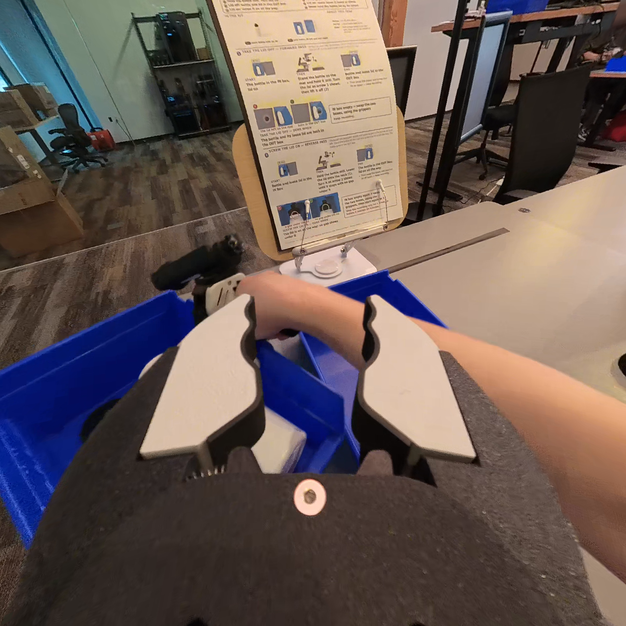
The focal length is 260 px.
the spot at pixel (548, 404) to the spot at pixel (285, 99) dist (cm):
53.3
distance the spot at pixel (249, 108) to the spot at pixel (514, 10) (cm):
237.7
closer: the spot at pixel (548, 404) or the spot at pixel (249, 108):
spot at pixel (548, 404)
